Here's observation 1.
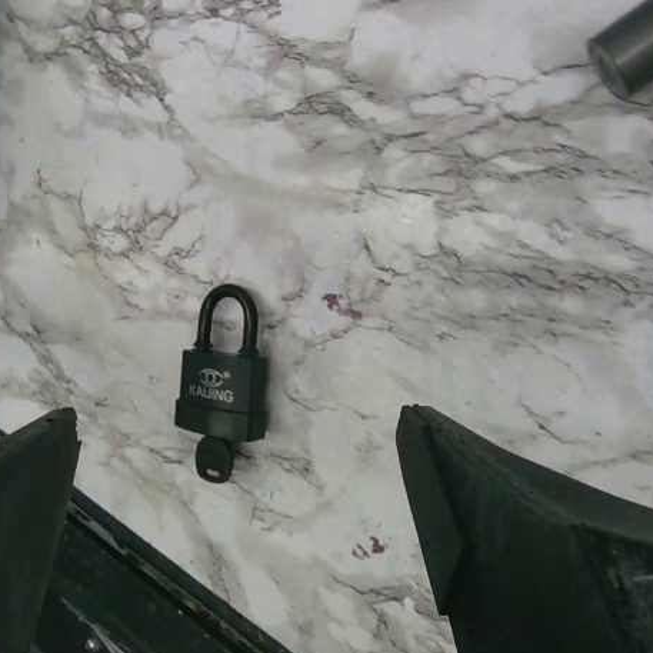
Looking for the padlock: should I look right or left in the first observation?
left
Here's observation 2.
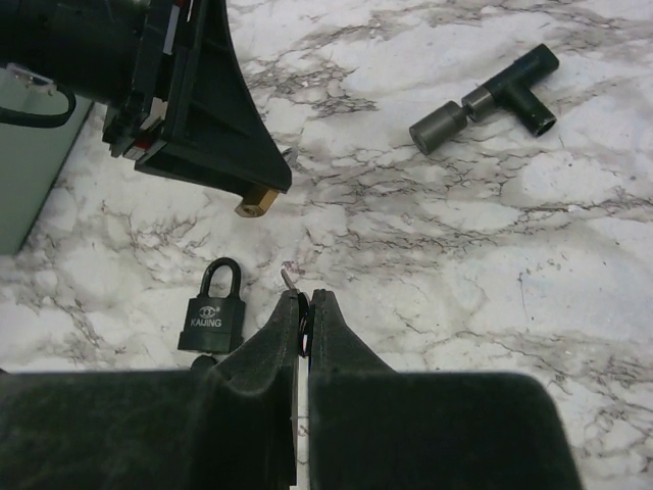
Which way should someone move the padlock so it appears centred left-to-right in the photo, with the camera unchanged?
right
